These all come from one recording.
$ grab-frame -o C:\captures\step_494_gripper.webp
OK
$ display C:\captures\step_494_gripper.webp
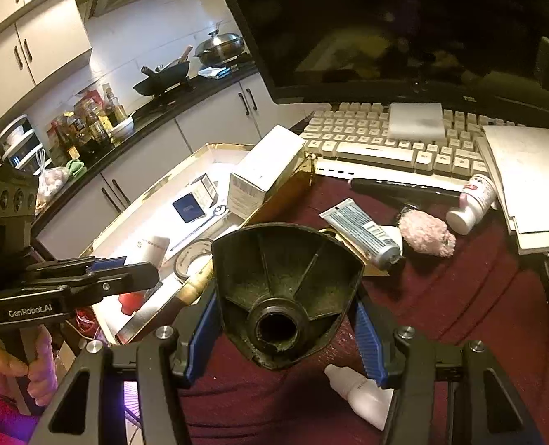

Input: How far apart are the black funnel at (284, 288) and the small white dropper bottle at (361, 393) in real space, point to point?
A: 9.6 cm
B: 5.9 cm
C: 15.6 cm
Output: A
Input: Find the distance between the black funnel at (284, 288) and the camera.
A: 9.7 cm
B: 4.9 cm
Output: A
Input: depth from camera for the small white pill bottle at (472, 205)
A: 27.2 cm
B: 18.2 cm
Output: B
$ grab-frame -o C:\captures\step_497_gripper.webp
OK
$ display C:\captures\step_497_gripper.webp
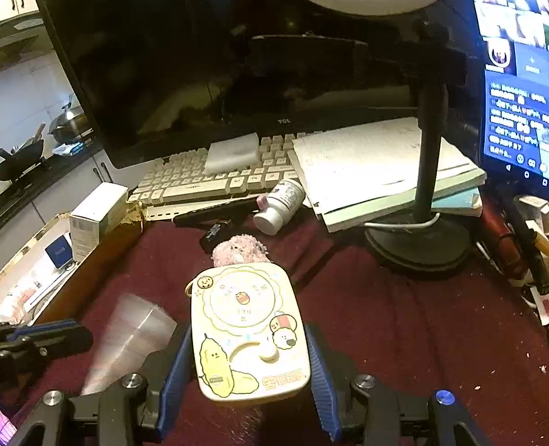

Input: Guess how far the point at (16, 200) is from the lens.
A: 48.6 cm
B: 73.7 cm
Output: B
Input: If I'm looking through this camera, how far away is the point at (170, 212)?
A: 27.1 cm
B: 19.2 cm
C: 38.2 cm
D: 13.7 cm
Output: C
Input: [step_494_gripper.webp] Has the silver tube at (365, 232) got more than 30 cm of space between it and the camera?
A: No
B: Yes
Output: A
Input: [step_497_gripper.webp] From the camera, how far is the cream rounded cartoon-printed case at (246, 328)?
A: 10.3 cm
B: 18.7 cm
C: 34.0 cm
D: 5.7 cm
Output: A
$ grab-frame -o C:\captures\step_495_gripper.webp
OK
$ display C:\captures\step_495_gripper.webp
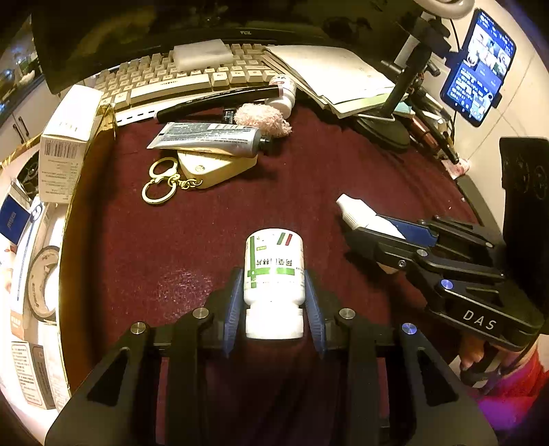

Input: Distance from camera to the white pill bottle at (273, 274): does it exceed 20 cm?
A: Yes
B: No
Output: B
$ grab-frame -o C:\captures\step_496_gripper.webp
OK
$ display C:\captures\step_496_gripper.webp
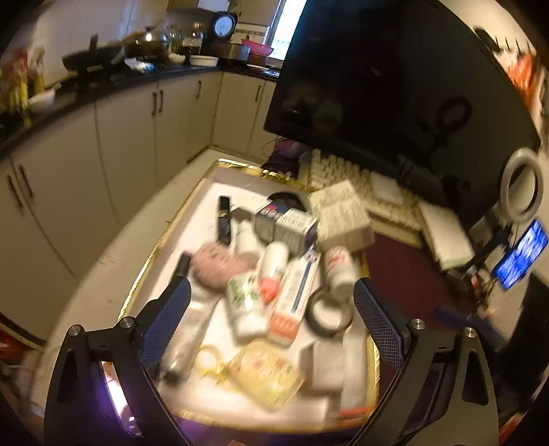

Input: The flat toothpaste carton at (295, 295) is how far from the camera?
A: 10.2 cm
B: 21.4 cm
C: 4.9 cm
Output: B
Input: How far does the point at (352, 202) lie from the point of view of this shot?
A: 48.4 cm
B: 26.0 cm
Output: B
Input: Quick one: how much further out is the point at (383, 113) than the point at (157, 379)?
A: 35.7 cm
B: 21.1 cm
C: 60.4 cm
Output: B
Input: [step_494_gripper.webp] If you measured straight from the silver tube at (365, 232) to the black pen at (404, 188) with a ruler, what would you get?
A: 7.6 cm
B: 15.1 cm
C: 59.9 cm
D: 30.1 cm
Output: A
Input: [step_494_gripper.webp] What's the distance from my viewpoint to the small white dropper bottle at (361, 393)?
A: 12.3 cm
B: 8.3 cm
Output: A
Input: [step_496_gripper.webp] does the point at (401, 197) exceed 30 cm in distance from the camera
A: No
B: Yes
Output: B
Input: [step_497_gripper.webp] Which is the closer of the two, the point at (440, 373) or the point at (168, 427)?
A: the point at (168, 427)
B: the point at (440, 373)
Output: A
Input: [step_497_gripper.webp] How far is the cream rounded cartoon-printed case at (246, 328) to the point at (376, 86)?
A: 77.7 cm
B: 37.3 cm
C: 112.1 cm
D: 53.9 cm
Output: B
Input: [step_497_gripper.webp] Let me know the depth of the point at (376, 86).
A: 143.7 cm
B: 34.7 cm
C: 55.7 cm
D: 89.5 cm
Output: B
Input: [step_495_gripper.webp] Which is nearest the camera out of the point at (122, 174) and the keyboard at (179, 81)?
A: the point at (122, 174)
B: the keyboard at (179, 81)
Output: A
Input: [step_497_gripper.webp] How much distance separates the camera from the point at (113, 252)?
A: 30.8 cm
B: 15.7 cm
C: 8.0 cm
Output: A
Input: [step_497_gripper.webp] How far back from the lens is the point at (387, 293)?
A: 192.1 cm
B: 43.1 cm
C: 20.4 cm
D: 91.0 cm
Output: C
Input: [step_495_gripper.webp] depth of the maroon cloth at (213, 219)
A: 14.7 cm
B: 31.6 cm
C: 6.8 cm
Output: A
